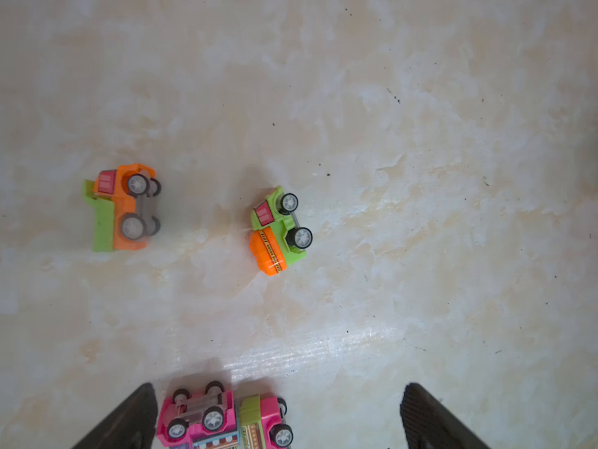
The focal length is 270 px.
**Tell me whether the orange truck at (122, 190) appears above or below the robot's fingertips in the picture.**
above

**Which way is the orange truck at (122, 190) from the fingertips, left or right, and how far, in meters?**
0.085 left

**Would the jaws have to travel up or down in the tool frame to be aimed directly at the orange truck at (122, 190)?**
up

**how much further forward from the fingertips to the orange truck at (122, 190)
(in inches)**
3.4

